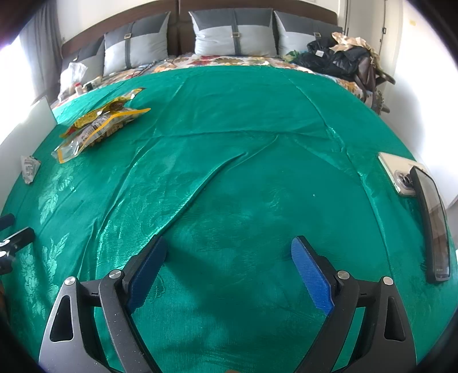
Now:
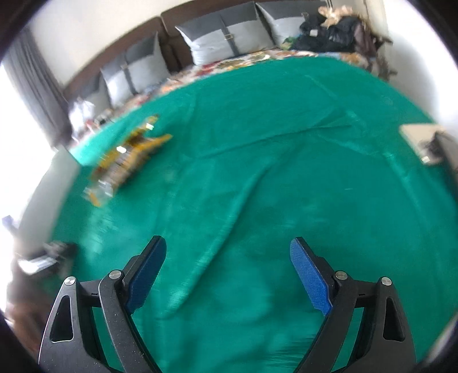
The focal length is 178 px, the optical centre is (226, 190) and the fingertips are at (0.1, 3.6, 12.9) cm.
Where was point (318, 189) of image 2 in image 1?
[283, 189]
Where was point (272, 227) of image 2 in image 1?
[229, 215]
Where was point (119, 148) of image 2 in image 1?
[97, 112]
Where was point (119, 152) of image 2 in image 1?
[96, 115]
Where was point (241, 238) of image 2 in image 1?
[193, 220]
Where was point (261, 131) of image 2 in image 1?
[239, 124]
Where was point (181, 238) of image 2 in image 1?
[134, 209]
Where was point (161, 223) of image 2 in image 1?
[118, 191]
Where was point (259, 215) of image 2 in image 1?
[216, 200]
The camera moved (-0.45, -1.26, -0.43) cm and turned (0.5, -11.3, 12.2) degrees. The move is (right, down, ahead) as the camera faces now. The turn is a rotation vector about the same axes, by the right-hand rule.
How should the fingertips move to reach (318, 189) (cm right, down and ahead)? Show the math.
Same point in image 1: (283, 189)
Lens distortion: significant, but it mostly cancels in the depth
Without the rotation = (283, 189) rotated by (-0.5, 11.3, -12.2) degrees = (323, 173)
Shift in y = 173 - 189 = -16 px
Pixels from centre = 173 - 190 = -17 px
Depth = (focal length * move down - pixels from centre * move ahead) / shift = (178 * (-1.26) - (-17) * (-0.43)) / (-16) = (-224.28 - 7.31) / (-16) = -231.59 / (-16) = 14.5 cm
Right of the camera ~ 8.4 cm
Down from the camera ~ -0.1 cm
Offset = (right, down, depth) - fingertips = (8.4, -0.1, 14.5) - (0.1, 3.6, 12.9) = (8.3, -3.7, 1.6) cm
Is that point where the fingertips would close? no
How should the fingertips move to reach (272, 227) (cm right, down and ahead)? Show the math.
Same point in image 1: (229, 215)
Lens distortion: small
Without the rotation = (229, 215) rotated by (-0.5, 11.3, -12.2) degrees = (270, 212)
Shift in y = 212 - 227 = -15 px
Pixels from centre = 212 - 190 = 22 px
Depth = (focal length * move down - pixels from centre * move ahead) / shift = (178 * (-1.26) - 22 * (-0.43)) / (-15) = (-224.28 - (-9.46)) / (-15) = -214.82 / (-15) = 14.3 cm
Right of the camera ~ 3.9 cm
Down from the camera ~ 3.0 cm
Offset = (right, down, depth) - fingertips = (3.9, 3.0, 14.3) - (0.1, 3.6, 12.9) = (3.8, -0.6, 1.4) cm
Is that point where the fingertips would close? maybe
